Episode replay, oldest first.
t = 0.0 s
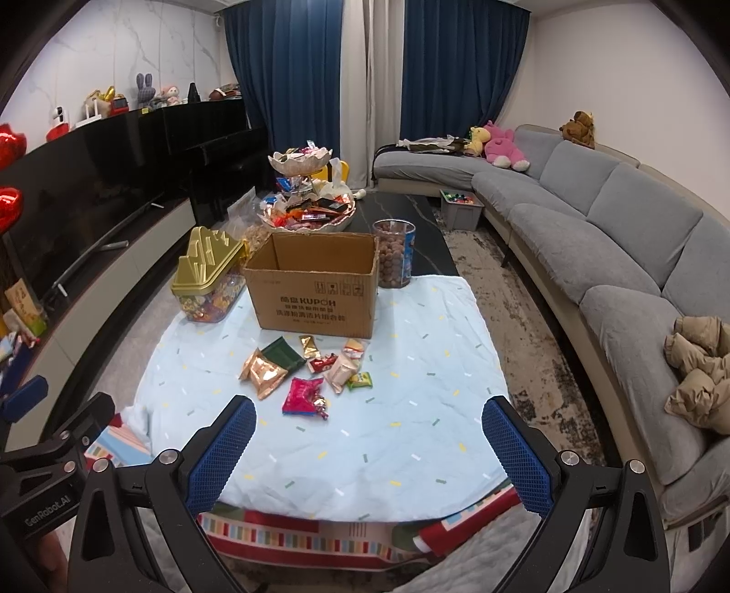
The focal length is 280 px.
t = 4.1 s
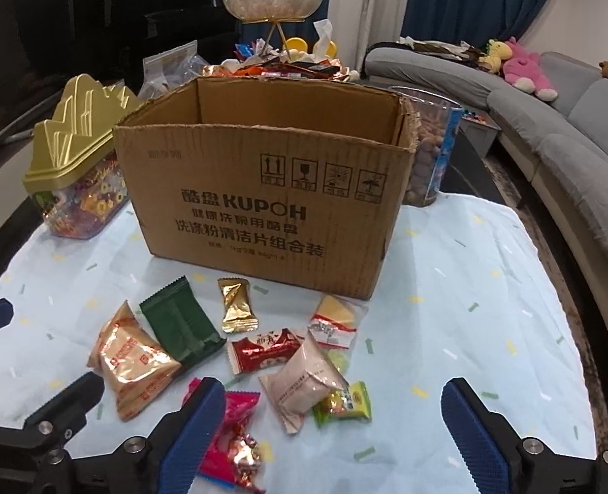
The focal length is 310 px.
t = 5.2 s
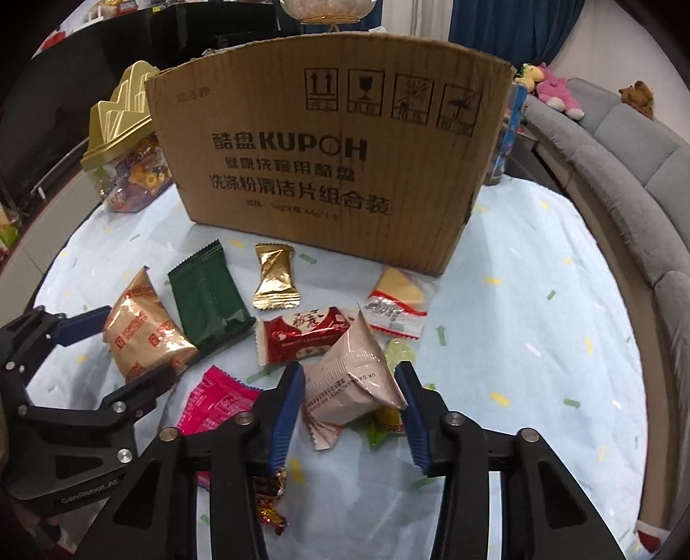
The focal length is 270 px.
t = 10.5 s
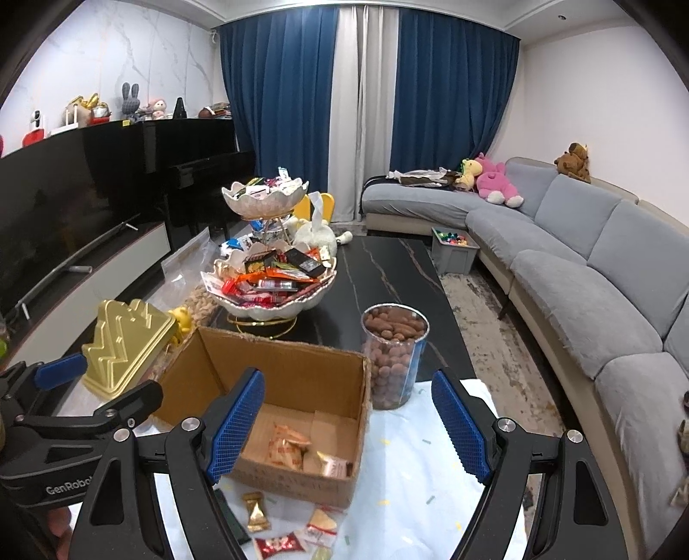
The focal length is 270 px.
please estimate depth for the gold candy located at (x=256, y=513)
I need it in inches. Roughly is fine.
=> The distance from the camera to the gold candy located at (x=256, y=513) is 9 inches.
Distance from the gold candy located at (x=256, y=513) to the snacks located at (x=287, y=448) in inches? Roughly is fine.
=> Straight-line distance, the snacks located at (x=287, y=448) to the gold candy located at (x=256, y=513): 4 inches.
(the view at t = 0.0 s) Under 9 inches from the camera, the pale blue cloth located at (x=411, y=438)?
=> No.
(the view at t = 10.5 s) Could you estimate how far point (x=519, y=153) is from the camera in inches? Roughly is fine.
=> Point (x=519, y=153) sits 81 inches from the camera.
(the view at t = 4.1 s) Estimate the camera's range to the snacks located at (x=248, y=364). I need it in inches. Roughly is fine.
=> The snacks located at (x=248, y=364) has a depth from the camera of 9 inches.
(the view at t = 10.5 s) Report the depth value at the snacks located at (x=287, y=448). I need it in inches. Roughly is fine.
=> Along the camera's viewing axis, the snacks located at (x=287, y=448) is 12 inches out.
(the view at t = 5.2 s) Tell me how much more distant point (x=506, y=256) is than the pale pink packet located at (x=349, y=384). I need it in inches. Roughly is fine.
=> The extra depth of point (x=506, y=256) over the pale pink packet located at (x=349, y=384) is 4 inches.
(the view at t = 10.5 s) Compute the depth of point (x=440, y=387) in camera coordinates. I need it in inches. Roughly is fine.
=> Seen from the camera, point (x=440, y=387) lies at a depth of 4 inches.
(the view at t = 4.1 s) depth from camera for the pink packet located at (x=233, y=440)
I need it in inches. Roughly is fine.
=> The pink packet located at (x=233, y=440) is at a depth of 7 inches.
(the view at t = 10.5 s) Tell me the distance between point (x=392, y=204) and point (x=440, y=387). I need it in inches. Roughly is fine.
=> Between point (x=392, y=204) and point (x=440, y=387), the distance is 70 inches.
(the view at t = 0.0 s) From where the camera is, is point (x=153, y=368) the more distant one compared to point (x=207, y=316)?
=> No.
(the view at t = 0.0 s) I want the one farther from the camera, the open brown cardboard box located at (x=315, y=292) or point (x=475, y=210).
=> Checking the open brown cardboard box located at (x=315, y=292) against point (x=475, y=210), the farther from the camera turns out to be point (x=475, y=210).
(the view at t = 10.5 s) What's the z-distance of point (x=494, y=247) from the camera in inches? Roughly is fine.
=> Measured from the camera, point (x=494, y=247) is 50 inches away.
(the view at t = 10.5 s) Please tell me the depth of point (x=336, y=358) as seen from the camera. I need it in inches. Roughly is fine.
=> The range from the camera to point (x=336, y=358) is 12 inches.
